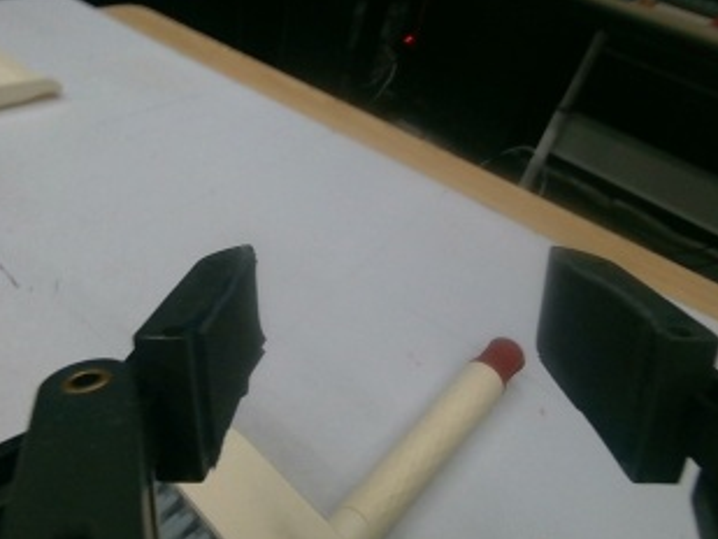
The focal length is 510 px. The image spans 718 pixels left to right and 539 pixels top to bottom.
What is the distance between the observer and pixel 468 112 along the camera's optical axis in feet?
5.82

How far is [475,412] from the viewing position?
9.86 inches

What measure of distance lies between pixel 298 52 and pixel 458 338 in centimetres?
151.5

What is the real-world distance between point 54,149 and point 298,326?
0.741 ft

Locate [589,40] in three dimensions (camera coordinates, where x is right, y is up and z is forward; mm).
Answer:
(650, 647, 1414)

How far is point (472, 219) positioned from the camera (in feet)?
1.30

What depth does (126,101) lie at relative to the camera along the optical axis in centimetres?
42.4

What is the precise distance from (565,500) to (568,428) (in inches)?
1.64

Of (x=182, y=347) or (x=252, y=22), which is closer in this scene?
(x=182, y=347)

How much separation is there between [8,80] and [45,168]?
0.434 feet

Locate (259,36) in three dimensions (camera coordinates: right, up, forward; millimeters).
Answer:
(-291, 683, 1467)

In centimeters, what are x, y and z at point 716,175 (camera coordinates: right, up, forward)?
(98.4, 25.9, 137.5)

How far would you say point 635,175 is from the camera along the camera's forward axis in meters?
1.50

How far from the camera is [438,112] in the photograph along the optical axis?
186.1 centimetres

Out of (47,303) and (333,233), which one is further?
(333,233)

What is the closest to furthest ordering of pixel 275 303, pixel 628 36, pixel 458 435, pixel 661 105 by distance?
1. pixel 458 435
2. pixel 275 303
3. pixel 628 36
4. pixel 661 105

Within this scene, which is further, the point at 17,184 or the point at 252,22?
the point at 252,22

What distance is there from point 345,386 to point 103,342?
120 millimetres

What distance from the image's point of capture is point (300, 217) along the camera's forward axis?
0.35m

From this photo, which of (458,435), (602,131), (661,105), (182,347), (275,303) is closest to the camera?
(182,347)

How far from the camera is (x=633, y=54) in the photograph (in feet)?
4.42

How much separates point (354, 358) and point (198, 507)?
10.5 cm

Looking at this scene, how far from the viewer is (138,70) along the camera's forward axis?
47.0 centimetres
